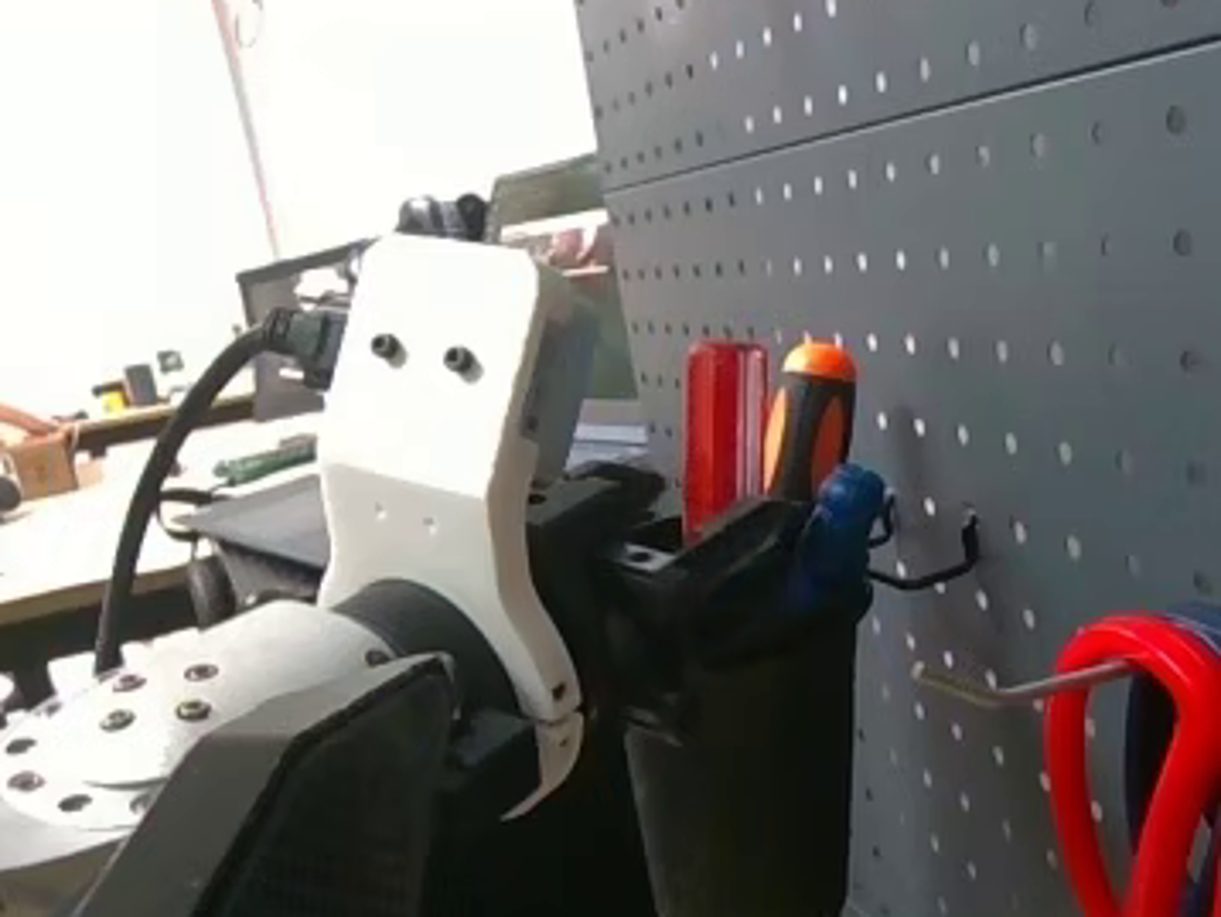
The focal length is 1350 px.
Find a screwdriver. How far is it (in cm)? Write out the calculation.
Position in the image: (816, 397)
Opposite edges: (798, 497), (823, 346)
Span in the image = √((823 - 798)² + (497 - 346)²) = 153 px
True span ≈ 4.1 cm
Distance from the camera = focal length × true span / span in the image = 1350 × 4.1 / 153 = 36.2 cm
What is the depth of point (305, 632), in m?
0.256
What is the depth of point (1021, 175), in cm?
32.2
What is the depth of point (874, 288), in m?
0.406
